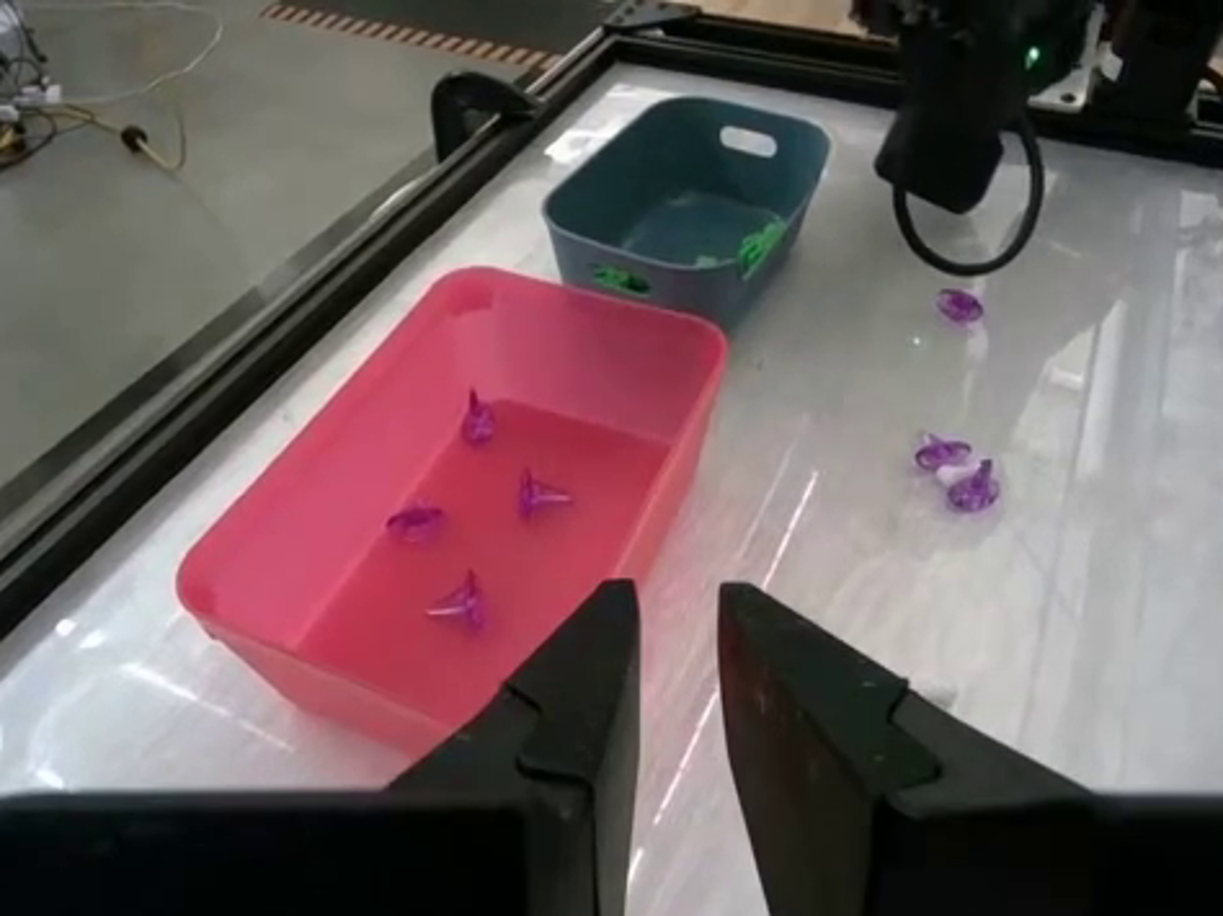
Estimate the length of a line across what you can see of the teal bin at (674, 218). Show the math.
Real span ≈ 11.5 cm
Opposite edges: (577, 173), (796, 232)
Apparent span = sqrt((796 - 577)^2 + (232 - 173)^2) = 227 px
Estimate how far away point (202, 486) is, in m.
0.366
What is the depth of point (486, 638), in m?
0.309
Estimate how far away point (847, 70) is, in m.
0.586
